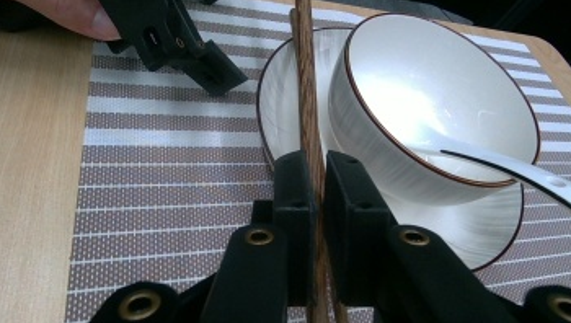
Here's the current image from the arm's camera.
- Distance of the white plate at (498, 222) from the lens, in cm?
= 21.6
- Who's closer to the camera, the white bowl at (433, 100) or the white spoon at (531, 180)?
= white spoon
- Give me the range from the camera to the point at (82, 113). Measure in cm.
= 19.4
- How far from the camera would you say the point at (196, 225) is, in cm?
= 18.0
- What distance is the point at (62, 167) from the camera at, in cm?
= 17.5
